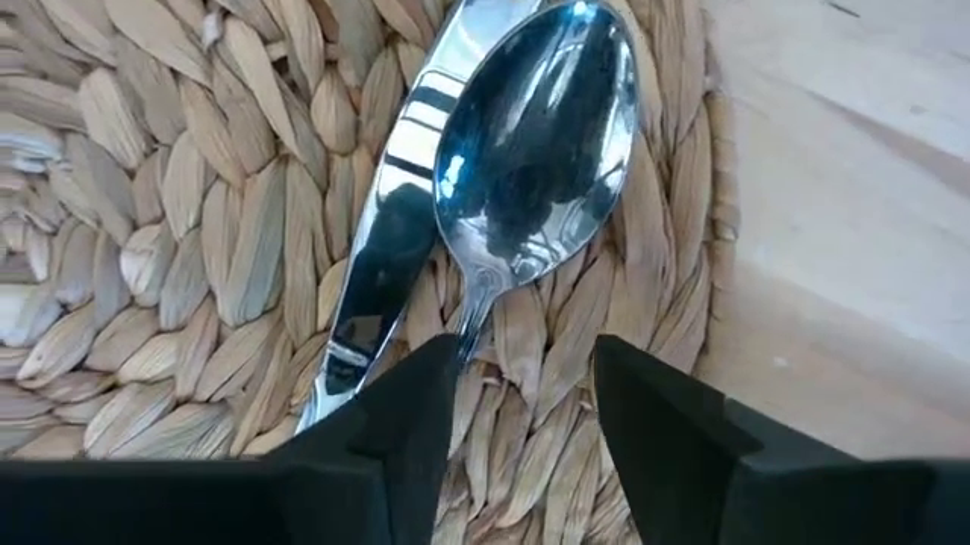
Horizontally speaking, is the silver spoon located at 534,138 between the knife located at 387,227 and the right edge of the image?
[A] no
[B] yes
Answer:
B
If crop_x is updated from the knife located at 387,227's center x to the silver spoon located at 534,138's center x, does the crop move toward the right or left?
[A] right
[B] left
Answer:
A
